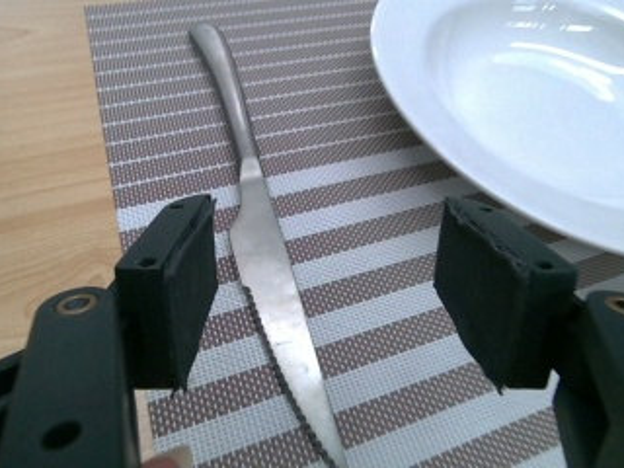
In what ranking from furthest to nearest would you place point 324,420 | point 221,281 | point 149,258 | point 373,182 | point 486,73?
point 486,73 → point 373,182 → point 221,281 → point 324,420 → point 149,258

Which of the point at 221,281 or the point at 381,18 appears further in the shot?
the point at 381,18

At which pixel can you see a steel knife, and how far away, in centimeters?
(264, 254), 16.7 centimeters

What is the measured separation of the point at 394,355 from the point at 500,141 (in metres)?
0.12

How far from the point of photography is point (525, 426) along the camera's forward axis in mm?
147

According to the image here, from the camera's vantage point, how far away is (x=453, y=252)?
0.10 meters

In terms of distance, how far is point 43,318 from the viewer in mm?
67

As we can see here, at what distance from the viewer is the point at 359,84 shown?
233 millimetres

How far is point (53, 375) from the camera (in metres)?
0.06

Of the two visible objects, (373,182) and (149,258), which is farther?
(373,182)

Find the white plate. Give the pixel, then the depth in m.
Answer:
[570, 108], 0.232 m

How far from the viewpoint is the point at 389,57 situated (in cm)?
19.1

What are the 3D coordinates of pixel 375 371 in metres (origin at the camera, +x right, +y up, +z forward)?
(0.022, -0.049, 0.150)

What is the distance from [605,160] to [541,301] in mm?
181

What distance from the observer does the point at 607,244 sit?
0.15 meters

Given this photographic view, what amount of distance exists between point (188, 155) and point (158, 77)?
5.7 cm

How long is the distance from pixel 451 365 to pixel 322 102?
14.2 centimetres

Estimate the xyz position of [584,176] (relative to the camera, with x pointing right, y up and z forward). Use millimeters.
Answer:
(130, 28, 206)

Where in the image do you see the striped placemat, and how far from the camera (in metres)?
[346,147], 0.207 metres

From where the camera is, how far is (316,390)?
14.2 cm
